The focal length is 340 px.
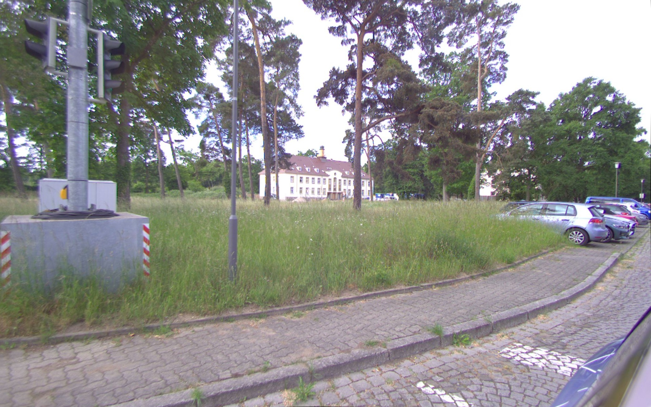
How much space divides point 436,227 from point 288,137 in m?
51.3

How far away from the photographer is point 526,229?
31.5 ft

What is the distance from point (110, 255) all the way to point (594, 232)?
1356 cm

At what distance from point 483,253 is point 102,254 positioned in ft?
21.3

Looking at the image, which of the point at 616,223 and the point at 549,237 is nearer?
the point at 549,237

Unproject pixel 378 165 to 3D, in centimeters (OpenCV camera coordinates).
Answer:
(324, -183, 1894)

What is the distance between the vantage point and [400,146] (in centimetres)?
1985

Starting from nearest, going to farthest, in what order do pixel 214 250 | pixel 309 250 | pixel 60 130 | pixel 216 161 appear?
pixel 214 250 → pixel 309 250 → pixel 60 130 → pixel 216 161

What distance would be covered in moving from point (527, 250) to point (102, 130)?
18564 mm

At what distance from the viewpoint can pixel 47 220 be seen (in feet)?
12.3

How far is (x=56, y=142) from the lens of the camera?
47.0 ft

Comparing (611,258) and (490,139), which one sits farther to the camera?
(490,139)

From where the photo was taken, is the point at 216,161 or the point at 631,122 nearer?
the point at 216,161

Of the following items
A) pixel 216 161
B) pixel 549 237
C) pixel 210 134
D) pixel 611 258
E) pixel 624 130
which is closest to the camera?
pixel 611 258

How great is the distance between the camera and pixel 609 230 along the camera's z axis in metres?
12.9

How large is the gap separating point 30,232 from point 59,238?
0.26 metres

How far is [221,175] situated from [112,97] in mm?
51347

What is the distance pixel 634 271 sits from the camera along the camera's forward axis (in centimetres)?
741

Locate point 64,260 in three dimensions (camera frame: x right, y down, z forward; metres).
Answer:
(-2.84, 0.66, 3.73)

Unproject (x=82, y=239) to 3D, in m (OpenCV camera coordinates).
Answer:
(-2.78, 0.45, 3.92)

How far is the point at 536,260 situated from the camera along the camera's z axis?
7760mm

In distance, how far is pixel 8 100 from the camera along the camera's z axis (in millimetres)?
6686

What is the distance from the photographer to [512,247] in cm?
789
